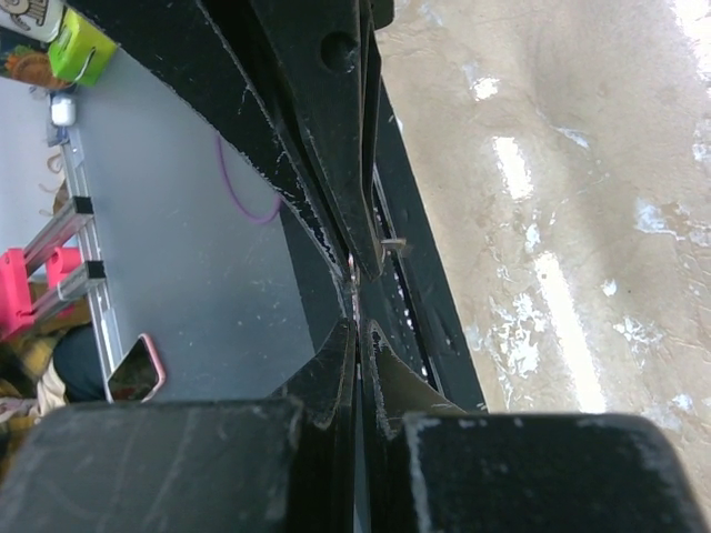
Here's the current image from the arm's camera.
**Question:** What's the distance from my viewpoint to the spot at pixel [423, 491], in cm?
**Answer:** Approximately 3.0 centimeters.

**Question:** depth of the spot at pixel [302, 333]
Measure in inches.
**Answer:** Approximately 17.0 inches.

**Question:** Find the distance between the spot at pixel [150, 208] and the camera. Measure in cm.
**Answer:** Approximately 59.2 centimeters.

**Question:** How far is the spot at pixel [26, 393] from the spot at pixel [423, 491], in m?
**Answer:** Approximately 1.086 meters.

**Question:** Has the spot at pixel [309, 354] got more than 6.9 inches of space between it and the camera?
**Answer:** Yes.

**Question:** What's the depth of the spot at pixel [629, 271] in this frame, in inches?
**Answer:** Approximately 10.6 inches.

